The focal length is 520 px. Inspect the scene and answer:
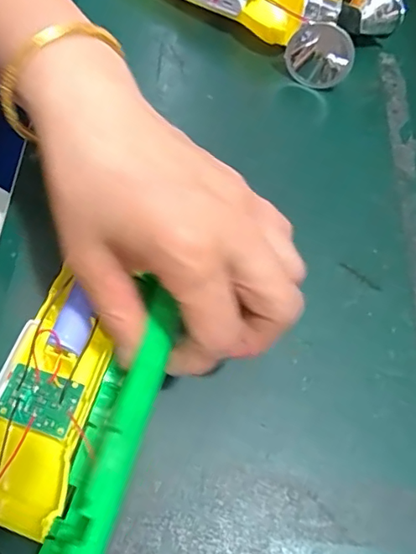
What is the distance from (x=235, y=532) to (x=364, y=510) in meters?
0.06

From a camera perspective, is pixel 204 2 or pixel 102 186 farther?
pixel 204 2

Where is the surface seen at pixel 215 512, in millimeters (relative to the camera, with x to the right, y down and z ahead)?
(1, 109, 253)

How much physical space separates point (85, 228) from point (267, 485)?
0.503 ft

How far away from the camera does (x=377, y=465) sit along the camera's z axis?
0.27 m

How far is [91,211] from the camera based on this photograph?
0.629 ft

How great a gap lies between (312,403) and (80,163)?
0.17 metres

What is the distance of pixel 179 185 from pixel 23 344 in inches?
4.70

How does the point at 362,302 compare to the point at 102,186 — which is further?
the point at 362,302

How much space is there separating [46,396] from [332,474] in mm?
142

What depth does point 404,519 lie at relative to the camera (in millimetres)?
266

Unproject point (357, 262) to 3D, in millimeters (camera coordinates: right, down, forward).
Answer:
(84, -10, 320)

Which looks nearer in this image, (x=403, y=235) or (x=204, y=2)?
(x=403, y=235)

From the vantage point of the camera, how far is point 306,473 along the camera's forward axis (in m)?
0.27

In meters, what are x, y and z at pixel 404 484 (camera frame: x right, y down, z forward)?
(0.090, 0.097, 0.272)

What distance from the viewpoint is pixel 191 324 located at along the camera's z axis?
201 mm

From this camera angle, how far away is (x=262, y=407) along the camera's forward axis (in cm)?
27.6

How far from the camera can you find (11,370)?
0.24 m

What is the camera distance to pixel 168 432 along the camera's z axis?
0.26m

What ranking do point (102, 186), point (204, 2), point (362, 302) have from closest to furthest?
point (102, 186), point (362, 302), point (204, 2)

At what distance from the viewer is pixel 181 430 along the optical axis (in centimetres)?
26.5

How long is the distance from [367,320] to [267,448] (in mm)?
93

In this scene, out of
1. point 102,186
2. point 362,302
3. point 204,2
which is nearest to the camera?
point 102,186
